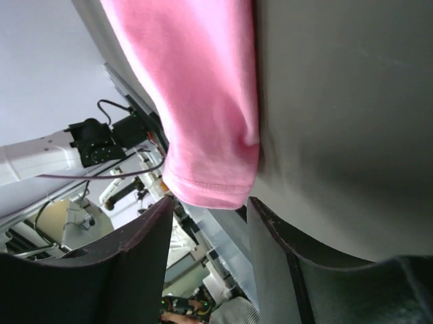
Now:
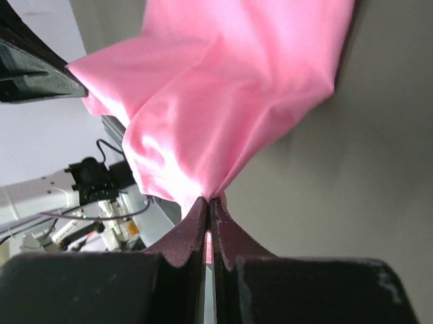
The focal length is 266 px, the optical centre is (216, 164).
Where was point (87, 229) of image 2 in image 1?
[129, 188]
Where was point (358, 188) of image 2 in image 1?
[347, 121]
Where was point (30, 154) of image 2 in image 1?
[47, 123]
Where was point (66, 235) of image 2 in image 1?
[111, 195]
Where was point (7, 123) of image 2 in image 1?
[16, 93]
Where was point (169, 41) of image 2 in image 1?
out of view
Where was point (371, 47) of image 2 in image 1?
out of view
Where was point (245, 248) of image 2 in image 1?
on the gripper
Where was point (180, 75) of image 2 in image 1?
out of view
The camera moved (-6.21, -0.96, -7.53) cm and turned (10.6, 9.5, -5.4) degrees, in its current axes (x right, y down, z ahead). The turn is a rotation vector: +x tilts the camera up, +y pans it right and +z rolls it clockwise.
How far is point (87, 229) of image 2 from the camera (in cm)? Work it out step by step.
Match in image 1: (129, 188)
Lens distortion: small
With the camera's turn undone = (129, 188) rotated by (-10.6, -9.5, 5.4) degrees = (68, 231)
Parallax in x = 68 - 87 = -19 px
Pixels from centre = 68 - 216 = -148 px
Depth = (focal length * move right - pixels from centre * move ahead) / parallax = (266 * (-6.21) - (-148) * (-7.53)) / (-19) = (-1651.86 - 1114.44) / (-19) = -2766.3 / (-19) = 145.6 cm
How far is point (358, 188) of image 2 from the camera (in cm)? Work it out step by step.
Match in image 1: (347, 121)
Lens distortion: small
With the camera's turn undone = (347, 121) rotated by (-10.6, -9.5, 5.4) degrees = (296, 181)
Parallax in x = 296 - 358 = -62 px
Pixels from centre = 296 - 216 = 80 px
Depth = (focal length * move right - pixels from centre * move ahead) / parallax = (266 * (-6.21) - 80 * (-7.53)) / (-62) = (-1651.86 - (-602.4)) / (-62) = -1049.46 / (-62) = 16.9 cm
